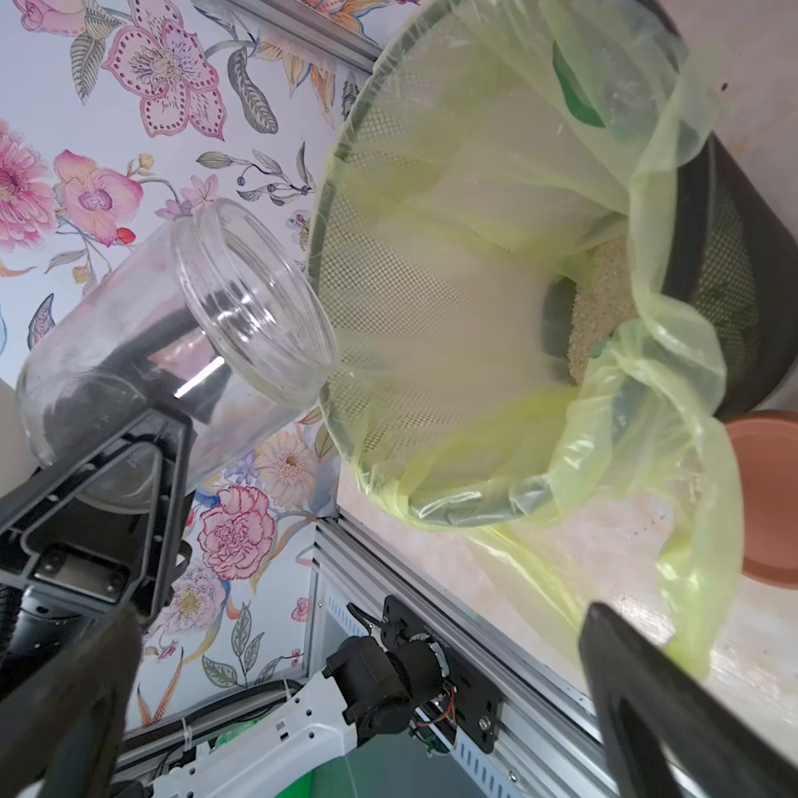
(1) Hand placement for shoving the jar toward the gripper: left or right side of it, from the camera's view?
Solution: Left
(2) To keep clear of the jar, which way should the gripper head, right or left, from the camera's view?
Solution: Right
